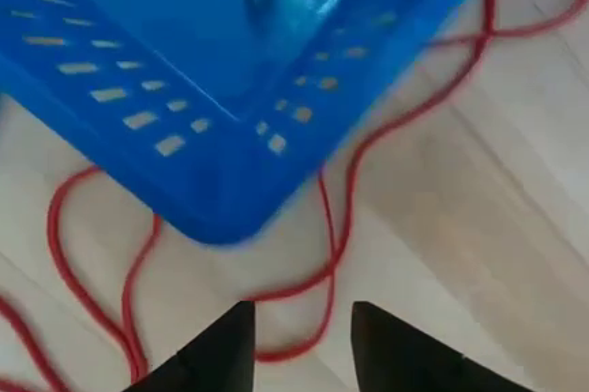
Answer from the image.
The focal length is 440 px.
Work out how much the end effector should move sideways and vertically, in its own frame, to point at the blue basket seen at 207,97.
left 25 millimetres, up 51 millimetres
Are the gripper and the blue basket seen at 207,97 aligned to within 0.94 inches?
nope
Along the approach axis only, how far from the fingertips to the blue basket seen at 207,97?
26 millimetres
